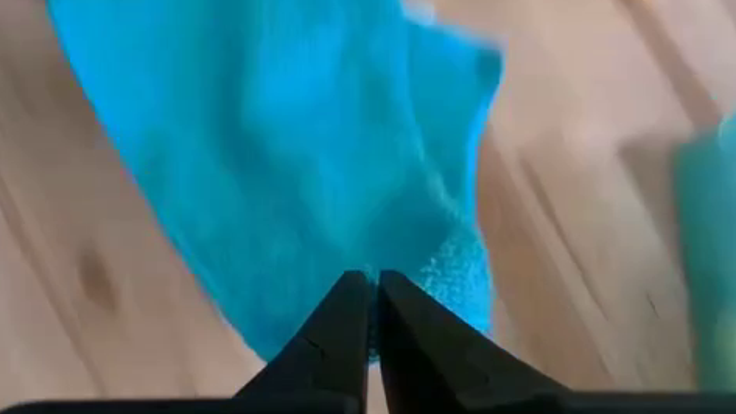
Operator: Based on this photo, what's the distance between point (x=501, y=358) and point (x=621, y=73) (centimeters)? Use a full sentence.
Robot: A straight line from point (x=501, y=358) to point (x=621, y=73) would be 26.0 centimeters long.
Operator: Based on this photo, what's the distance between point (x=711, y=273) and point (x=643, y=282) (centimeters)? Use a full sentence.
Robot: A straight line from point (x=711, y=273) to point (x=643, y=282) would be 3.1 centimeters long.
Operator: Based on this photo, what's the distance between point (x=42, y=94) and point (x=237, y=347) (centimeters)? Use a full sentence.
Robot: A straight line from point (x=42, y=94) to point (x=237, y=347) would be 18.4 centimeters long.
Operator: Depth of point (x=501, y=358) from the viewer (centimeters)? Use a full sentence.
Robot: The z-distance from the camera to point (x=501, y=358) is 6.8 centimeters.
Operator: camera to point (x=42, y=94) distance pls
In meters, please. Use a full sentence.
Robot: Along the camera's viewing axis, point (x=42, y=94) is 0.275 meters out.
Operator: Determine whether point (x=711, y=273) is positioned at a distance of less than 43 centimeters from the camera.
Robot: Yes.
